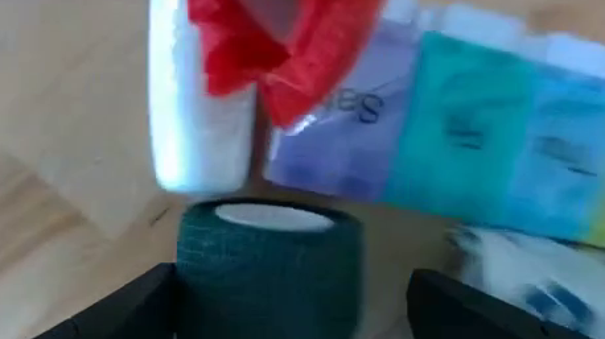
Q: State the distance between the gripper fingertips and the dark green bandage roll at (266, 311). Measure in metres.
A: 0.017 m.
